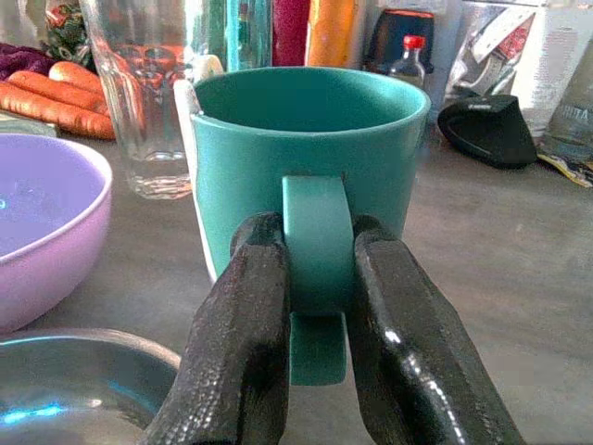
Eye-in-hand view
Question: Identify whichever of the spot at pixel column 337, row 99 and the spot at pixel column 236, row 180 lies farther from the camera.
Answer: spot at pixel column 337, row 99

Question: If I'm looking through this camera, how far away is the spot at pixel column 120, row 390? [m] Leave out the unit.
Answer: 0.138

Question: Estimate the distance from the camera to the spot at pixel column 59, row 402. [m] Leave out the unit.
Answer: 0.137

